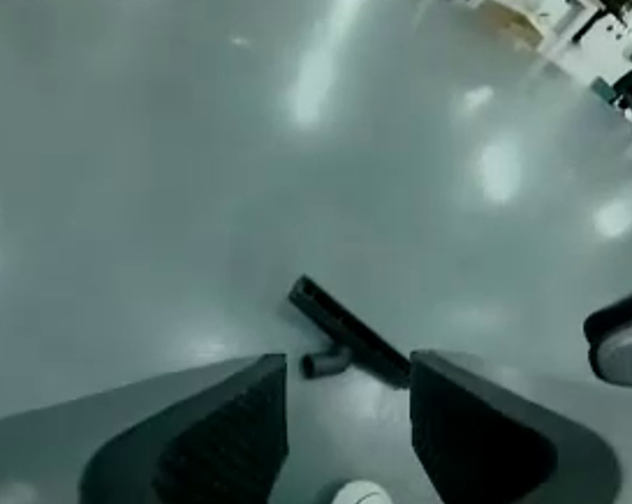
(1) What's the depth of the nozzle in this frame? If it isn't there, say "not visible".
Solution: The nozzle sits about 59.6 cm away.
(2) Estimate the true distance between the spot at (x=484, y=98) and the spot at (x=42, y=350).
Solution: It's about 155.5 cm.
